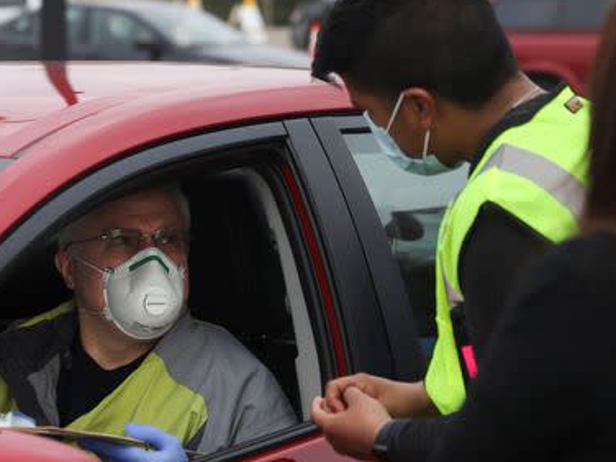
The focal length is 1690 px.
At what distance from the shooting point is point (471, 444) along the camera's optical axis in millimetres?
1668

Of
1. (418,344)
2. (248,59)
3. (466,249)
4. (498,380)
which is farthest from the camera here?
(248,59)

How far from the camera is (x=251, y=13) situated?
32165 mm

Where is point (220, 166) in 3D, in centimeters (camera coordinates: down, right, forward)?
(-11, -15, 289)

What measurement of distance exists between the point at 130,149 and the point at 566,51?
1766cm

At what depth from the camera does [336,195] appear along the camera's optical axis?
2951mm

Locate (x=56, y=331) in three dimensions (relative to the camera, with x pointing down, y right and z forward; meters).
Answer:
(0.19, -0.48, 3.17)

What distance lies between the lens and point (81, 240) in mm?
3010

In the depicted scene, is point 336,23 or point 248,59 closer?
point 336,23

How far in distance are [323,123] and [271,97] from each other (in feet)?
0.41

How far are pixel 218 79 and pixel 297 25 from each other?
3499 centimetres

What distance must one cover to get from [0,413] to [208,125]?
59 centimetres

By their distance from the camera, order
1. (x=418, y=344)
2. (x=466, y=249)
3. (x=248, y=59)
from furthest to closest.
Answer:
(x=248, y=59) > (x=418, y=344) > (x=466, y=249)

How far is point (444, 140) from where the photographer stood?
2.49m

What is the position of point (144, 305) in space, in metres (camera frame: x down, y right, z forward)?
(0.13, -0.29, 2.99)

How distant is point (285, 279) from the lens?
10.1 ft

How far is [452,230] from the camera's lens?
7.41ft

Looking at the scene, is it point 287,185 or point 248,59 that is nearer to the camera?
point 287,185

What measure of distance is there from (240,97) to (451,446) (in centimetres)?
130

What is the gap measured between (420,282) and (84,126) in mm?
872

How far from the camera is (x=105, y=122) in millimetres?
2563

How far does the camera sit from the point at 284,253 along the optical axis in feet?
9.98

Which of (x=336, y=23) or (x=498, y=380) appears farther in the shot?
(x=336, y=23)
